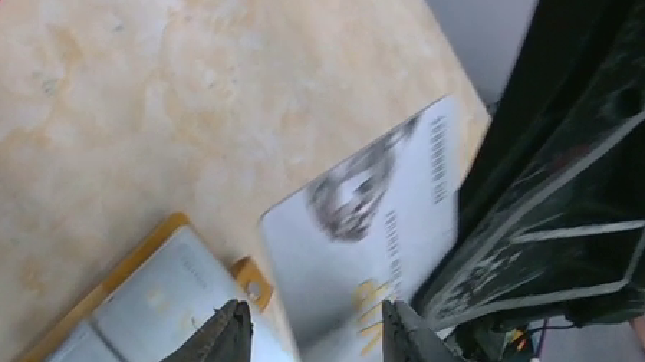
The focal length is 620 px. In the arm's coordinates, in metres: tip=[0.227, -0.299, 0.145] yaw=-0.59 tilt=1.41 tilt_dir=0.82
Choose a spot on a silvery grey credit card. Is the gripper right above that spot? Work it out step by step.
Silvery grey credit card: at (364, 251)
Spot straight below the gripper: (314, 315)
Gap right in the image ~ -0.001 m
Gap up in the image ~ 0.012 m
Image right, in the arm's axes = (cos(yaw), sin(yaw)) = (cos(-0.59), sin(-0.59)) = (0.831, -0.556)
Image up, in the arm's axes = (-sin(yaw), cos(yaw)) = (0.556, 0.831)
Move = gap right * image right + gap up * image up = -0.001 * (0.831, -0.556) + 0.012 * (0.556, 0.831) = (0.006, 0.011) m
New position = tip + move = (0.227, -0.299) + (0.006, 0.011) = (0.233, -0.288) m
Length of the move = sqrt(0.006**2 + 0.011**2) = 0.013 m
Lined up (within 0.02 m)? 0.013 < 0.02, so yes
